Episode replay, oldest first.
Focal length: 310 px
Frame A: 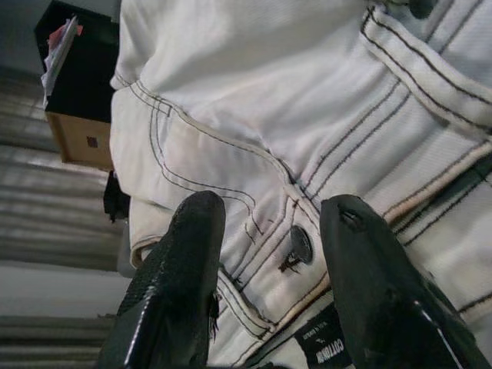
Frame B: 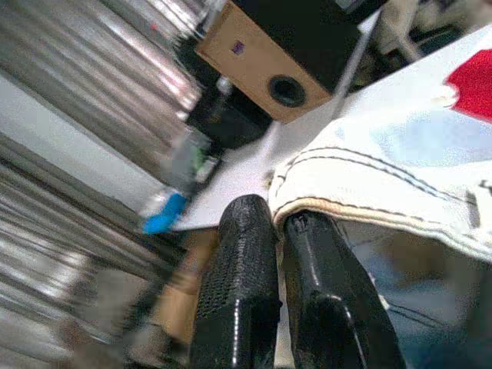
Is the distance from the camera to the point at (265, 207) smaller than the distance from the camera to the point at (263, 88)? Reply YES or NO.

YES

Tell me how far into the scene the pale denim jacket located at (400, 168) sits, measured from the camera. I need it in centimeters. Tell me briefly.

Approximately 9.7 centimeters.

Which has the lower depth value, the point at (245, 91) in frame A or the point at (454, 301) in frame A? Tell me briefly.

The point at (454, 301) in frame A, by the look of it.

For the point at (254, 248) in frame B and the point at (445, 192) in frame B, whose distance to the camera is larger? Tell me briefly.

The point at (445, 192) in frame B, it's more distant.

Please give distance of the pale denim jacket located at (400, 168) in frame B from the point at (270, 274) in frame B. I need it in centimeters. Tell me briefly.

Best guess: 5.8 centimeters.

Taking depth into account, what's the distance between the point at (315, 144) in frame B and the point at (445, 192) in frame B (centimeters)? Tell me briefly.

Looks like 4.4 centimeters.

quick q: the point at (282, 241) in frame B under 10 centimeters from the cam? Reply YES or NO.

YES

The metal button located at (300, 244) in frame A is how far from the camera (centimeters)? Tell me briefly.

The depth is 14.2 centimeters.

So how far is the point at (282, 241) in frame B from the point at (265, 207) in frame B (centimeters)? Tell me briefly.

My estimate is 1.0 centimeters.

